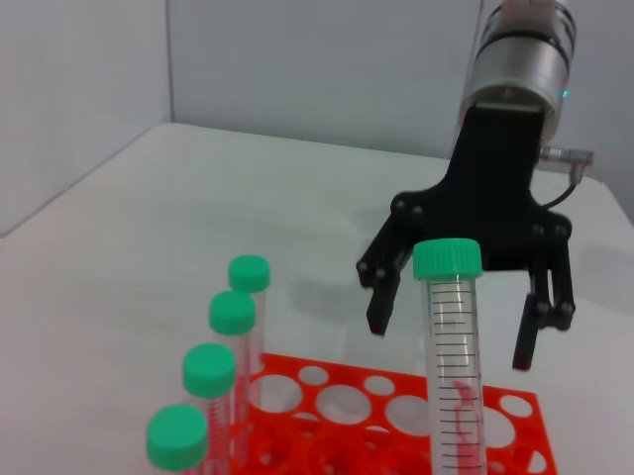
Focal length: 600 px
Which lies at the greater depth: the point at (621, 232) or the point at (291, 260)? point at (621, 232)
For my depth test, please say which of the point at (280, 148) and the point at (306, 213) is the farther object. point at (280, 148)
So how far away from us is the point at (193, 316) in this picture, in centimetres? 44.4
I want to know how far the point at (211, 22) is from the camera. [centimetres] 73.5
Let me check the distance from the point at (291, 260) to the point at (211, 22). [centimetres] 36.8
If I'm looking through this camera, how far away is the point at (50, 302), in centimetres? 44.1
